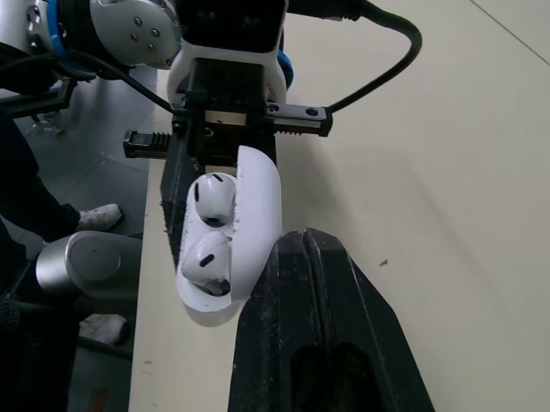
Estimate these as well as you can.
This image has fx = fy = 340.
Looking at this photo, is the spot at pixel (333,274) farther from the camera than the spot at pixel (311,166)? No.
When you look at this picture and think about how far things are from the camera, which would you say is nearer, the spot at pixel (338,321) or the spot at pixel (249,55)? spot at pixel (338,321)
When you look at this picture and think about how far things are from the camera, which would you say is nearer, the spot at pixel (264,329) or the spot at pixel (290,115)? spot at pixel (264,329)
Distance of the spot at pixel (49,275) from the lens in millimeters? Just the number. 353
Distance from the spot at pixel (264,329) to the spot at pixel (311,166) in millimeters? Just the number. 220
What's the 3D distance the spot at pixel (338,321) to the spot at pixel (290,115) in millimeters? Just the number. 112
